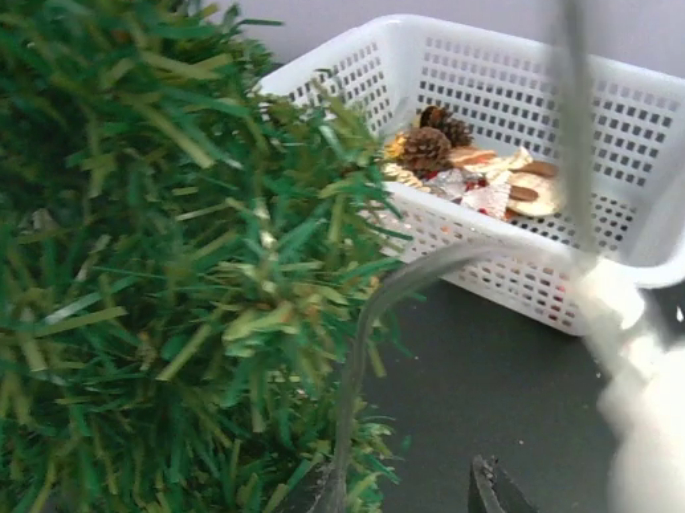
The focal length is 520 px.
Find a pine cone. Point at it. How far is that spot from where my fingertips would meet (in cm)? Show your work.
Where the fingertips would meet: at (410, 492), depth ≈ 9.6 cm
Pine cone: at (427, 146), depth ≈ 47.9 cm
Forward = object depth - fingertip depth = 47.9 - 9.6 = 38.3 cm
Right of the fingertips ≈ 1.8 cm
Down from the fingertips ≈ -18.6 cm
Distance = √(forward² + right² + down²) = √(38.3² + 1.8² + (-18.6)²) = 42.6 cm
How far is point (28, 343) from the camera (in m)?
0.09
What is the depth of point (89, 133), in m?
0.09
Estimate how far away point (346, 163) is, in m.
0.12
